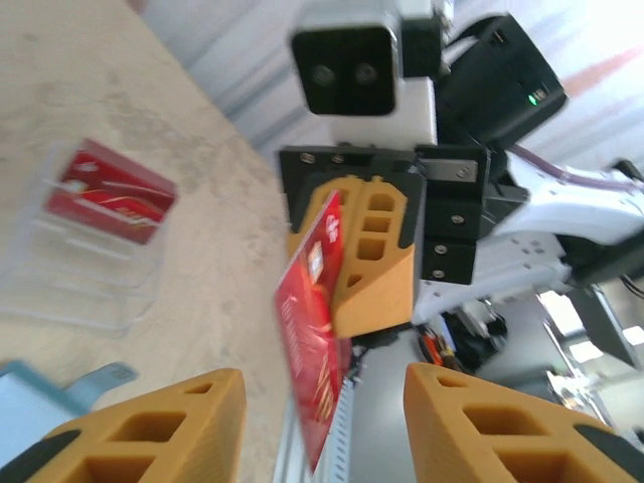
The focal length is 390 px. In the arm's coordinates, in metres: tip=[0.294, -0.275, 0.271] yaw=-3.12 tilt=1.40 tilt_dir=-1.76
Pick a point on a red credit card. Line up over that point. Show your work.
Red credit card: at (318, 356)
Going straight down, the gripper lands: below the image
Error right in the image ≈ 0.015 m
Error up in the image ≈ 0.020 m
Image right, in the arm's axes = (cos(yaw), sin(yaw)) = (cos(-3.12), sin(-3.12)) = (-1.000, -0.022)
Image up, in the arm's axes = (-sin(yaw), cos(yaw)) = (0.022, -1.000)
Move = error right · image right + error up · image up = 0.015 · (-1.000, -0.022) + 0.020 · (0.022, -1.000) = (-0.015, -0.020) m
New position = tip + move = (0.294, -0.275) + (-0.015, -0.020) = (0.279, -0.295) m
Distance to move = √((-0.015)² + (-0.020)²) = 0.025 m
Lined up before the move (within 0.02 m)? 0.025 ≥ 0.02, so no
